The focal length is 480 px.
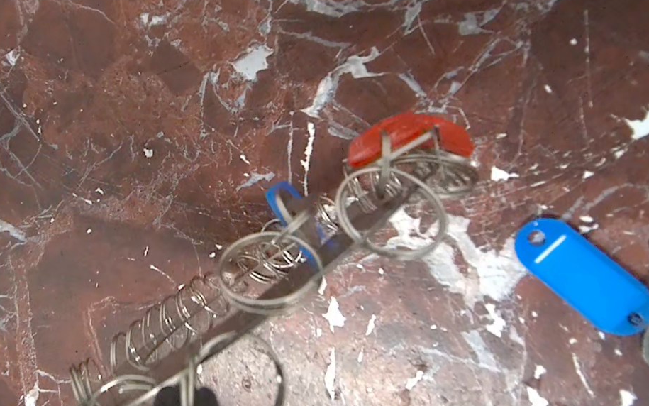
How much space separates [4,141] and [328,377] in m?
0.244

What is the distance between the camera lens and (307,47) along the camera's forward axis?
236 millimetres

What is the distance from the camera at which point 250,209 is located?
254mm

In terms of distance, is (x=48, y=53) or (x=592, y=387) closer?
(x=592, y=387)

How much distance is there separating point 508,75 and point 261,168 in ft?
0.373

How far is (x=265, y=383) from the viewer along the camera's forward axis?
266mm

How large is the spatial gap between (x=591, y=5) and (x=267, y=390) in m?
0.216

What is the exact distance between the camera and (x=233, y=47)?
243mm

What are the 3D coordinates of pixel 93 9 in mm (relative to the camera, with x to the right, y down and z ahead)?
(-137, -109, 255)

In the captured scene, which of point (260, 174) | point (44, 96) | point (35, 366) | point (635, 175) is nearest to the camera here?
point (635, 175)

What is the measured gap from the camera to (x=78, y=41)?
0.260 metres

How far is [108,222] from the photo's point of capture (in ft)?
0.897

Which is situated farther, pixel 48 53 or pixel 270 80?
pixel 48 53

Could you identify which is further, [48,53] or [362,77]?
[48,53]

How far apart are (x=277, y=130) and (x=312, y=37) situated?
1.83 inches

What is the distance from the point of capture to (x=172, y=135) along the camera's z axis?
257 millimetres

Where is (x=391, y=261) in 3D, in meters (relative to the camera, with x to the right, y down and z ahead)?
(0.027, 0.024, 0.245)

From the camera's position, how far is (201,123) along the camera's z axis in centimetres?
25.2

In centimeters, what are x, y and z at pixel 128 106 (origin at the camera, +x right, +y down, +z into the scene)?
(-11.4, -5.2, 26.0)

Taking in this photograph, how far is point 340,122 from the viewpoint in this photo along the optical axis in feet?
0.785

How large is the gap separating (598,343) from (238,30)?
0.196 m

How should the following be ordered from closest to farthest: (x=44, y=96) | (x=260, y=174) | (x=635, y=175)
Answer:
(x=635, y=175) → (x=260, y=174) → (x=44, y=96)

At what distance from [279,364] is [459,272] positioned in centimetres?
9.7
